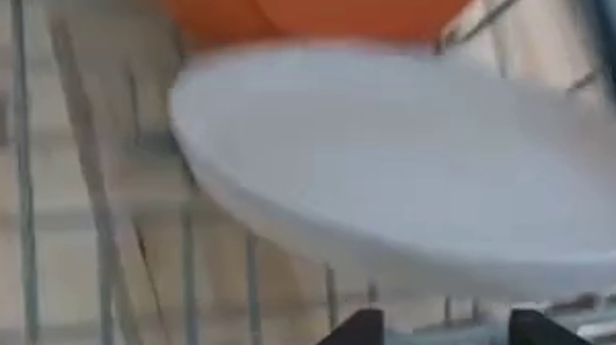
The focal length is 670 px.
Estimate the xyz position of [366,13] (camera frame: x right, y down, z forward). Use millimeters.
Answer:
(27, -71, 302)

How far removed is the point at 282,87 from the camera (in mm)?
261

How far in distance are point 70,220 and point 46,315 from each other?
44 mm

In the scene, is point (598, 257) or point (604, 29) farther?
point (604, 29)

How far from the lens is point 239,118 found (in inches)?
9.34

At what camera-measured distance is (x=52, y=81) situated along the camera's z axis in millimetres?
335

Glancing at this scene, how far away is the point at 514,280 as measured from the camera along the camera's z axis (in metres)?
0.167

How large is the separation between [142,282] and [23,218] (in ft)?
0.192

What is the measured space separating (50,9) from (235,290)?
16.6cm

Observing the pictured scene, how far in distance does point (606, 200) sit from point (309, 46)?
0.138 m

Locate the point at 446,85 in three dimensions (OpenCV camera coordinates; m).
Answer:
(0.059, -0.037, 0.281)

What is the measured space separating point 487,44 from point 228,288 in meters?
0.244

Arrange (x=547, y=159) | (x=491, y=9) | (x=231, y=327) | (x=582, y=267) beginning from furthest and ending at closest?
(x=491, y=9)
(x=231, y=327)
(x=547, y=159)
(x=582, y=267)

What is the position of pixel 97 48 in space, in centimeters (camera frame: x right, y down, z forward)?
(-10.3, -6.1, 34.8)

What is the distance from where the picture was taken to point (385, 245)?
0.168 metres

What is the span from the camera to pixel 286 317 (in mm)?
327

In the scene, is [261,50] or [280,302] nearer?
[261,50]

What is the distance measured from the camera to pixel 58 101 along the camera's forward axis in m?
0.333

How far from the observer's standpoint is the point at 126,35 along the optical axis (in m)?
0.355

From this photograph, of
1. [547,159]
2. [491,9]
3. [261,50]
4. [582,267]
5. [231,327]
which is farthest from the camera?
[491,9]

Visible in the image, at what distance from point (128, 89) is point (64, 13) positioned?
49 mm

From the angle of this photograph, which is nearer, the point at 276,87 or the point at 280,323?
the point at 276,87

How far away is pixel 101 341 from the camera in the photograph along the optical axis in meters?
0.303
